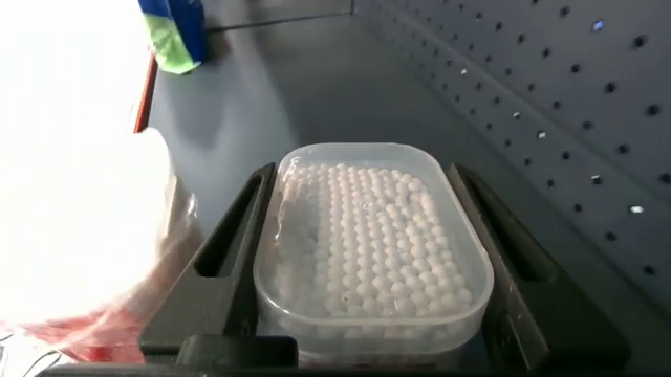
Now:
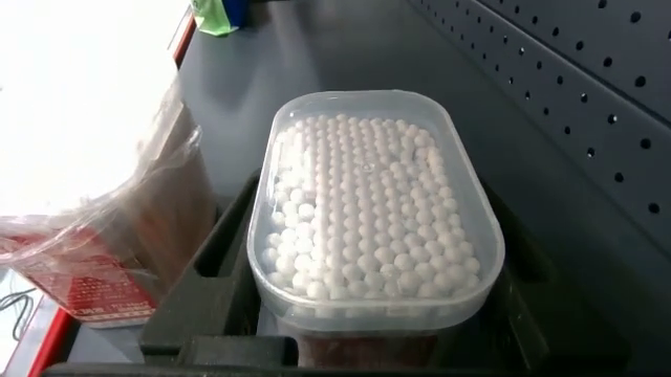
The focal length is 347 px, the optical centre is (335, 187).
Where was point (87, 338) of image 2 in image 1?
out of view
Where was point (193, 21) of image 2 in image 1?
[154, 59]
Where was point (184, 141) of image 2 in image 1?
[182, 211]
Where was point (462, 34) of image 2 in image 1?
[412, 50]
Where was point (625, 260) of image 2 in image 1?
[564, 250]
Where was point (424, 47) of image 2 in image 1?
[379, 64]
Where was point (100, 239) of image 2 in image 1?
[131, 313]
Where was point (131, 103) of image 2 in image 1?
[132, 185]
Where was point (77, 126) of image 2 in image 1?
[90, 216]
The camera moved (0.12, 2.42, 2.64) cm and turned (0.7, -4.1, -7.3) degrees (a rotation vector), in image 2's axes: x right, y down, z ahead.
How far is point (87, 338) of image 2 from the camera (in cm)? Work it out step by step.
Match in image 1: out of view, so can't triangulate
Estimated depth ~ 15.9 cm
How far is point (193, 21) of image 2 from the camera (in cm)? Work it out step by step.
Match in image 1: (154, 59)
Lens distortion: small
With the camera's turn undone = (154, 59) rotated by (-0.7, 4.1, 7.3) degrees = (202, 48)
Shift in y = 48 - 21 = 27 px
Pixels from centre = 48 - 187 = -139 px
Depth = (focal length * move down - pixels from centre * move ahead) / shift = (347 * 2.42 - (-139) * 2.64) / 27 = (839.74 - (-366.96)) / 27 = 1206.7 / 27 = 44.7 cm
